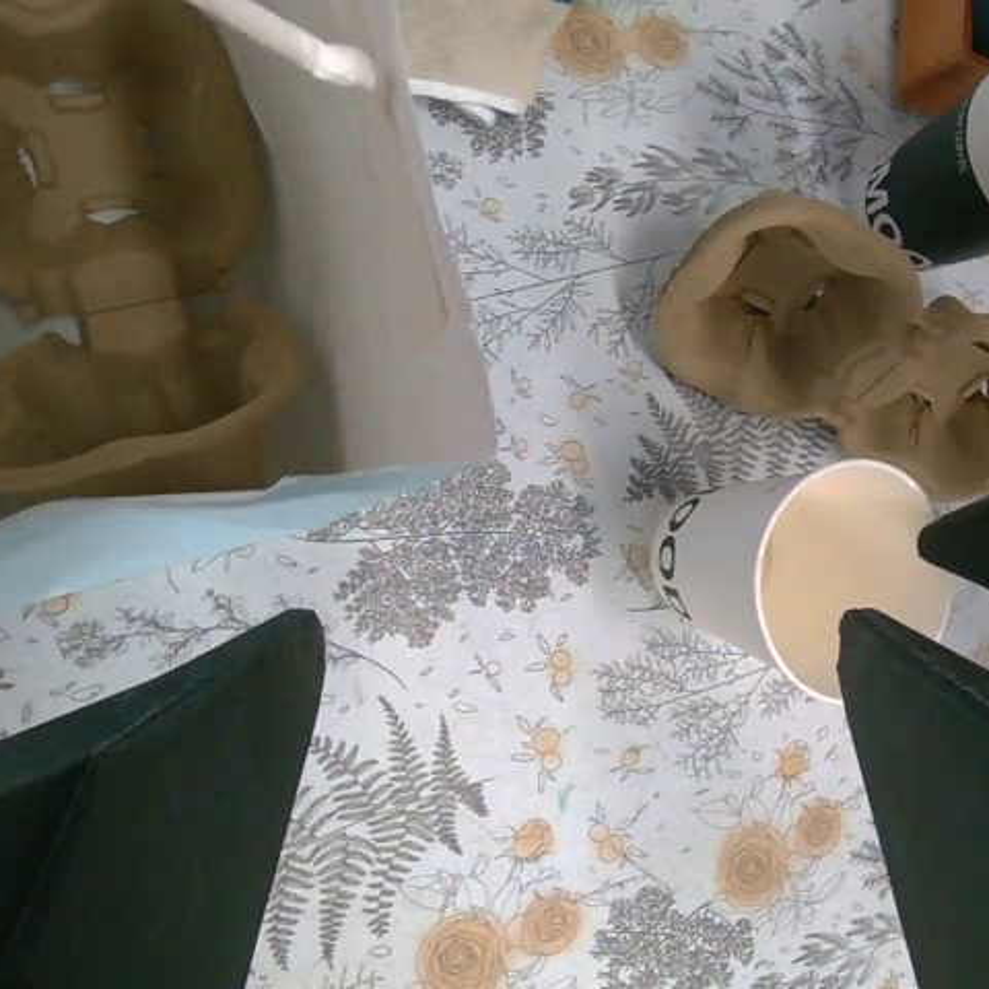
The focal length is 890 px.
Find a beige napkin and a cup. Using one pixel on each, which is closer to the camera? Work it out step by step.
Beige napkin: pixel (487, 81), depth ≈ 38.0 cm
Cup: pixel (755, 582), depth ≈ 30.2 cm
Compare the depths: 30.2 < 38.0
Closer: cup
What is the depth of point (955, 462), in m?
0.475
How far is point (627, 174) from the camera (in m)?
0.433
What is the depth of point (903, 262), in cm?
37.4
